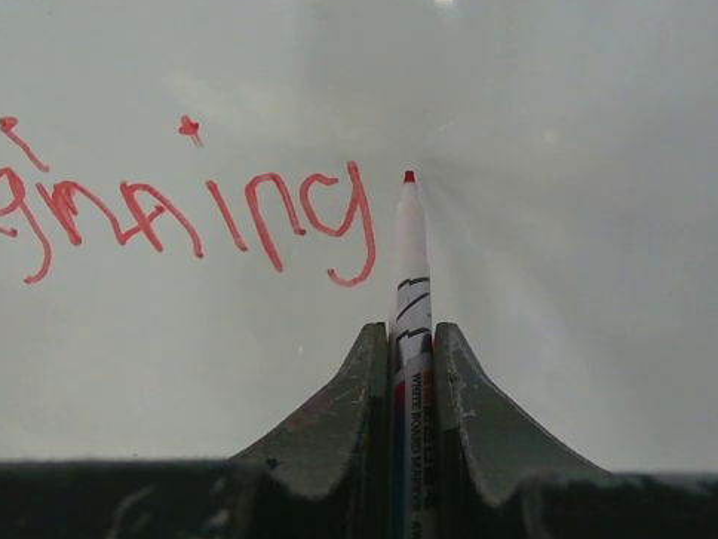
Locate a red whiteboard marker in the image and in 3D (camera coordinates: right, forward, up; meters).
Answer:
(408, 273), at (0.012, 0.151, -0.001)

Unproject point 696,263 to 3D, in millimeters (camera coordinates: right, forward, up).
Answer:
(102, 182, 2)

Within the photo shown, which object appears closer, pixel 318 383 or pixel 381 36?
pixel 381 36

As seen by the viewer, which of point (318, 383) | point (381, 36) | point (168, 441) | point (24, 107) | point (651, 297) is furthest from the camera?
point (168, 441)

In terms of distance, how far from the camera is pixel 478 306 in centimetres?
21.5

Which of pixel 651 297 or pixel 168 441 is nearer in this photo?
pixel 651 297

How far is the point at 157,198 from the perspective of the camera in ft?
0.738

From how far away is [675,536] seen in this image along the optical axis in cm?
3.1

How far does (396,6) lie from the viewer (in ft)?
0.539

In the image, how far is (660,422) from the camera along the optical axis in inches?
8.79

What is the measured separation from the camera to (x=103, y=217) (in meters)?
0.237

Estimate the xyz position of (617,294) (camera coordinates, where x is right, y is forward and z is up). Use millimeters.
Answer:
(83, 197, -8)

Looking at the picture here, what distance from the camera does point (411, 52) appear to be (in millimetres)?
171

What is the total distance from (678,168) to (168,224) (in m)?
0.166

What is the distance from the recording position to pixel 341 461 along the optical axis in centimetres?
7.3

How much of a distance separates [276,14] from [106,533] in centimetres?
16.3

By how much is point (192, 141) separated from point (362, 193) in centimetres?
5.6

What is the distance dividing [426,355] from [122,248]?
161mm
